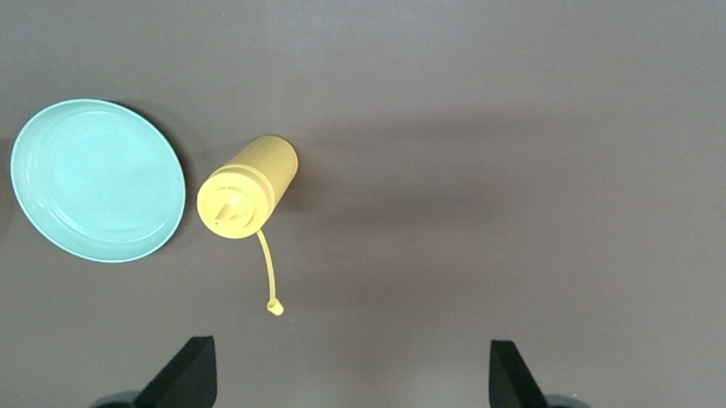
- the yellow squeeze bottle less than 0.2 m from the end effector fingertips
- no
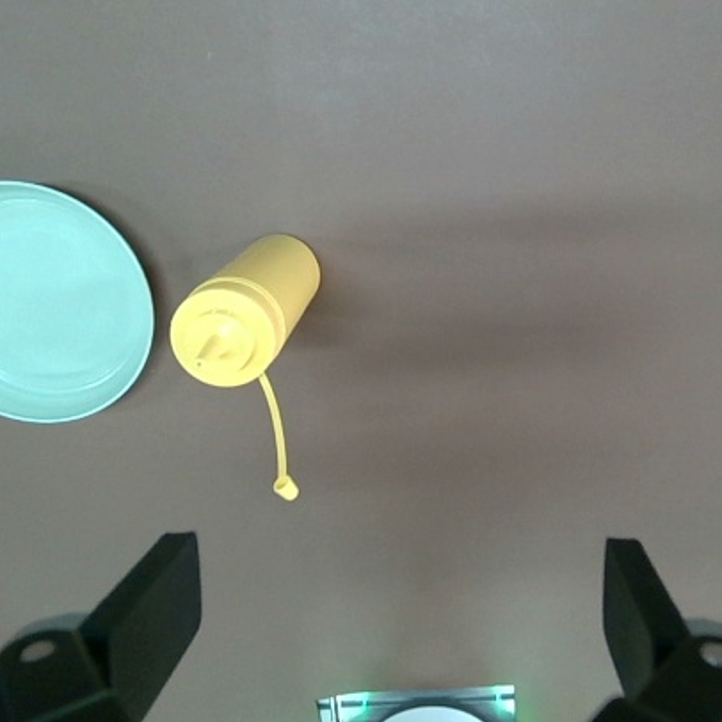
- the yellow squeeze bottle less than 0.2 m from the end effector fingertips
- no
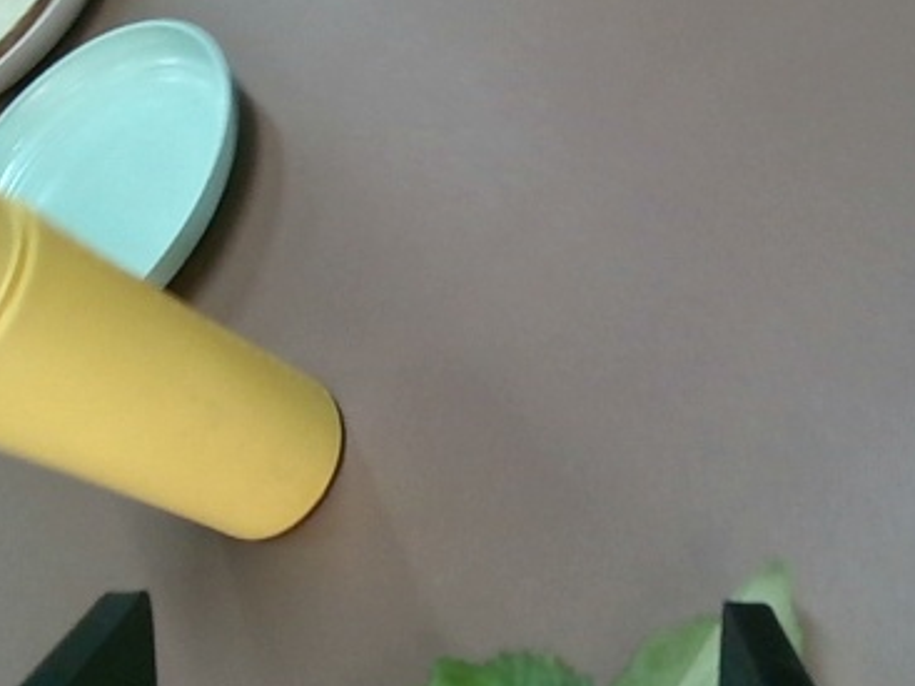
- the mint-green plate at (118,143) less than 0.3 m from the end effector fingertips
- no
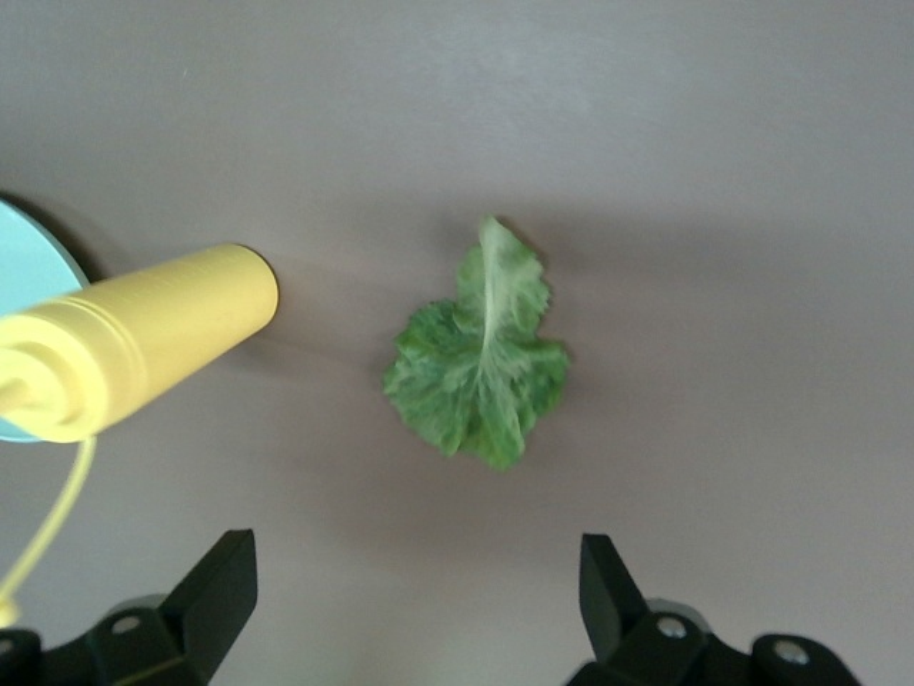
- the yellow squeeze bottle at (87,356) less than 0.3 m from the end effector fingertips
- yes
